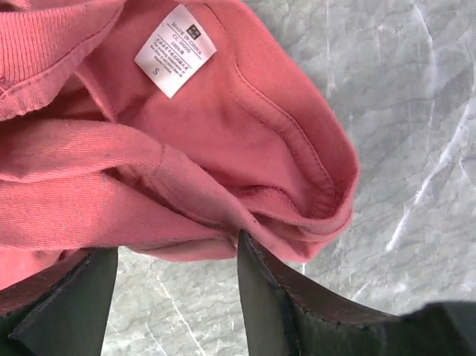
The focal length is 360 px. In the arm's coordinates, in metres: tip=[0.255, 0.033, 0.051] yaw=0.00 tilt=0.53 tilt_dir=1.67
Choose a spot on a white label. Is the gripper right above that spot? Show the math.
White label: pixel (179, 47)
Going straight down, the gripper lands at: (175, 242)
Offset right in the picture ≈ 0.000 m
Offset up in the picture ≈ 0.076 m
Picture right, in the arm's axes = (cos(yaw), sin(yaw)) = (cos(0.00), sin(0.00)) = (1.000, 0.000)
Picture up, in the arm's axes = (-sin(yaw), cos(yaw)) = (0.000, 1.000)
Move = offset right * picture right + offset up * picture up = 0.000 * (1.000, 0.000) + 0.076 * (0.000, 1.000) = (0.000, 0.076) m
Goal = tip + move = (0.255, 0.033) + (0.000, 0.076) = (0.255, 0.109) m
Distance to move = sqrt(0.000^2 + 0.076^2) = 0.076 m
Lined up (within 0.02 m)? 0.076 >= 0.02, so no
